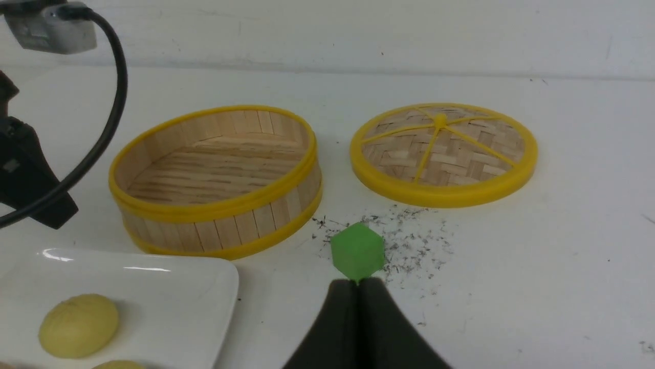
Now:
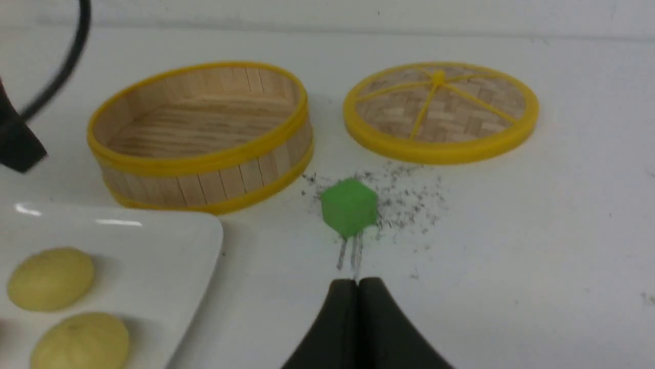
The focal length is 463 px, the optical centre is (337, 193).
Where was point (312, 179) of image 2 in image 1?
[321, 222]
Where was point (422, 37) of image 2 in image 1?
[425, 76]
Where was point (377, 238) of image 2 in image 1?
[385, 281]
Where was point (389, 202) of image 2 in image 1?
[395, 246]
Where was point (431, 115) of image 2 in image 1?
[434, 157]
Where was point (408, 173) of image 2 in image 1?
[413, 216]
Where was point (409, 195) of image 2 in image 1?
[415, 239]
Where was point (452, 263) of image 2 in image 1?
[457, 307]
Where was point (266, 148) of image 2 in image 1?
[279, 196]
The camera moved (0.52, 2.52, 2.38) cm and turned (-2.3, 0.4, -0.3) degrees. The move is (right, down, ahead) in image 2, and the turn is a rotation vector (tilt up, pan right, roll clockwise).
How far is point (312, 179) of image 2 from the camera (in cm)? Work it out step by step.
In image 1: (321, 222)
Lens distortion: small
Corrected for the turn = (321, 222) rotated by (2.3, -0.4, 0.3) degrees = (318, 203)
Shift in y = 203 - 179 = 24 px
Pixels from centre = 203 - 193 = 10 px
Depth = (focal length * move down - pixels from centre * move ahead) / shift = (463 * 2.52 - 10 * 2.38) / 24 = (1166.76 - 23.8) / 24 = 1142.96 / 24 = 47.6 cm
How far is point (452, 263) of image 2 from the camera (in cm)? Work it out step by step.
In image 1: (457, 307)
Lens distortion: small
Corrected for the turn = (457, 307) rotated by (2.3, -0.4, 0.3) degrees = (452, 288)
Shift in y = 288 - 263 = 25 px
Pixels from centre = 288 - 193 = 95 px
Depth = (focal length * move down - pixels from centre * move ahead) / shift = (463 * 2.52 - 95 * 2.38) / 25 = (1166.76 - 226.1) / 25 = 940.66 / 25 = 37.6 cm
